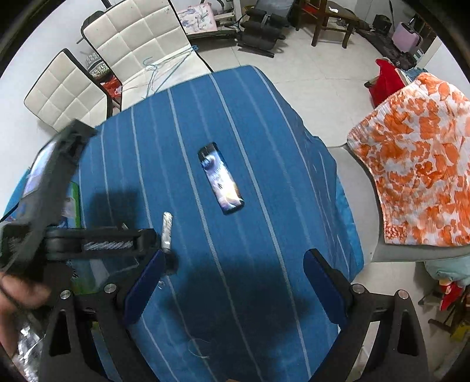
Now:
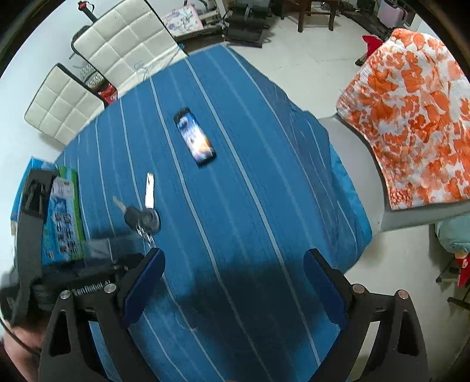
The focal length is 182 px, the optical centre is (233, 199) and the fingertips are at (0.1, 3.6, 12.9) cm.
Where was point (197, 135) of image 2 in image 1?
[224, 179]
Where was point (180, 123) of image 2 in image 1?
[205, 161]
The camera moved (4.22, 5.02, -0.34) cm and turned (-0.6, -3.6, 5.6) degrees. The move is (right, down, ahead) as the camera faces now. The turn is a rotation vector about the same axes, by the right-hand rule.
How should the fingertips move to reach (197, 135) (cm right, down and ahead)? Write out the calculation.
In image 1: (224, 179)
Lens distortion: too large to triangulate
Depth ~ 19.1 cm
Right of the camera ~ -4.0 cm
Down from the camera ~ -7.2 cm
From the fingertips = (right, down, depth) - fingertips = (-4.0, -7.2, 19.1) - (0.1, 3.6, 12.9) = (-4.1, -10.8, 6.2) cm
Would closing now pinch that exact spot? no
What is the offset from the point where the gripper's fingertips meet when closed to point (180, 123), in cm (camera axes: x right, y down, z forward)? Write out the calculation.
In image 1: (205, 161)
Lens distortion: too large to triangulate
Depth ~ 19.8 cm
Right of the camera ~ -6.4 cm
Down from the camera ~ -9.2 cm
From the fingertips = (right, down, depth) - fingertips = (-6.4, -9.2, 19.8) - (0.1, 3.6, 12.9) = (-6.5, -12.8, 6.9) cm
Would closing now pinch that exact spot? no
